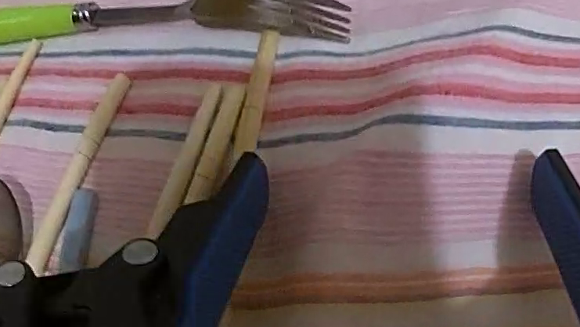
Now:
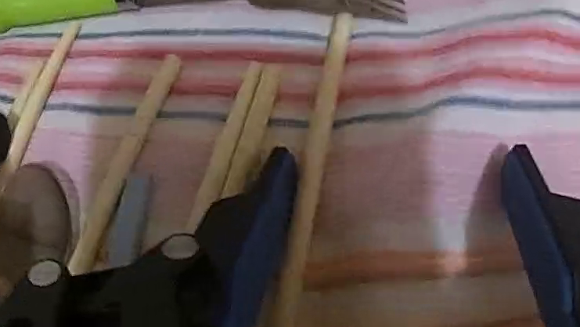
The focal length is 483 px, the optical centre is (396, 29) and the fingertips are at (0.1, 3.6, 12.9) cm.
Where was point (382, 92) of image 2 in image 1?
[323, 112]
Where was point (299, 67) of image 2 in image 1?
[240, 86]
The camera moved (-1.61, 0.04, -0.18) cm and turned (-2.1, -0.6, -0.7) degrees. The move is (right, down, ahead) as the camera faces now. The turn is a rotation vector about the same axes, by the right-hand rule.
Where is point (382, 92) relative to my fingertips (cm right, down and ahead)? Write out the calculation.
In image 1: (323, 112)
Lens distortion: small
With the camera's turn undone = (323, 112) rotated by (2.1, 0.6, 0.7) degrees = (328, 93)
Shift in x = 328 - 382 = -54 px
Pixels from centre = 328 - 396 = -68 px
Depth = (focal length · move right - pixels from centre · move ahead) / shift = (483 · (-1.61) - (-68) · (-0.18)) / (-54) = (-777.63 - 12.24) / (-54) = -789.87 / (-54) = 14.6 cm
Right of the camera = (x - centre x) · depth / focal length = (382 - 396) · 14.6 / 483 = -0.4 cm
Down from the camera = (y - centre y) · depth / focal length = (92 - 29) · 14.6 / 483 = 1.9 cm
Offset = (right, down, depth) - fingertips = (-0.4, 1.9, 14.6) - (0.1, 3.6, 12.9) = (-0.5, -1.7, 1.7) cm
Between the fingers? no
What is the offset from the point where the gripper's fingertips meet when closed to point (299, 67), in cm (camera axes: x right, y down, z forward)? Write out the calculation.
In image 1: (240, 86)
Lens distortion: too large to triangulate
Depth by eye ≈ 14.2 cm
Right of the camera = (x - centre x) · depth / focal length = (299 - 396) · 14.2 / 483 = -2.9 cm
Down from the camera = (y - centre y) · depth / focal length = (67 - 29) · 14.2 / 483 = 1.1 cm
Offset = (right, down, depth) - fingertips = (-2.9, 1.1, 14.2) - (0.1, 3.6, 12.9) = (-3.0, -2.5, 1.3) cm
Between the fingers? no
